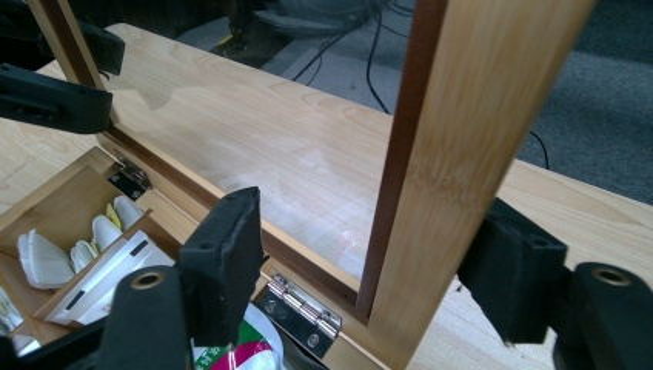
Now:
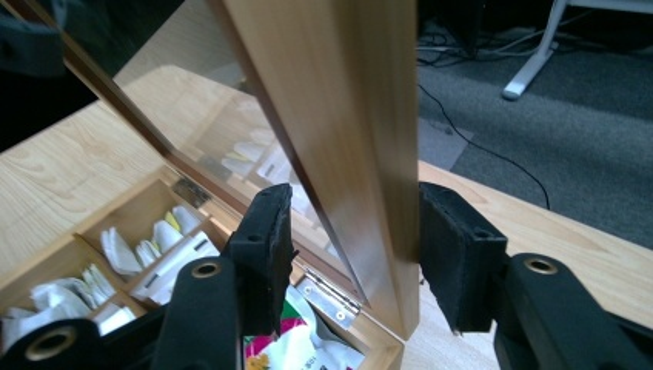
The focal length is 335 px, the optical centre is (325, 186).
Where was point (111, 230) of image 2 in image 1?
[30, 233]
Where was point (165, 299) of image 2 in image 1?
[97, 317]
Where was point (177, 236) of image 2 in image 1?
[116, 235]
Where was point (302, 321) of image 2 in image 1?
[266, 345]
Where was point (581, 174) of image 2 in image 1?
[581, 126]
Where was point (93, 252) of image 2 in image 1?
[3, 264]
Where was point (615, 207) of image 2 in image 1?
[615, 159]
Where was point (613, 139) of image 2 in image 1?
[615, 87]
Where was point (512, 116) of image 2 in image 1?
hidden
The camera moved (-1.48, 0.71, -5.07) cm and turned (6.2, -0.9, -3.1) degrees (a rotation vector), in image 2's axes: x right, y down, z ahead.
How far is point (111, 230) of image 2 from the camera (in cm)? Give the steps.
Same point in image 1: (30, 233)
Lens distortion: small
With the camera's turn undone = (30, 233) rotated by (-6.2, 0.9, 3.1) degrees = (31, 254)
Disparity in x = 31 - 111 = -80 px
Pixels from centre = 31 - 325 = -294 px
Depth = (focal length * move right - pixels from centre * move ahead) / disparity = (335 * (-1.48) - (-294) * (-5.07)) / (-80) = (-495.8 - 1490.58) / (-80) = -1986.38 / (-80) = 24.8 cm
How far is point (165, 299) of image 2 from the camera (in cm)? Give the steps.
Same point in image 1: (97, 317)
Lens distortion: small
With the camera's turn undone = (97, 317) rotated by (-6.2, 0.9, 3.1) degrees = (86, 346)
Disparity in x = 86 - 165 = -79 px
Pixels from centre = 86 - 325 = -239 px
Depth = (focal length * move right - pixels from centre * move ahead) / disparity = (335 * (-1.48) - (-239) * (-5.07)) / (-79) = (-495.8 - 1211.73) / (-79) = -1707.53 / (-79) = 21.6 cm
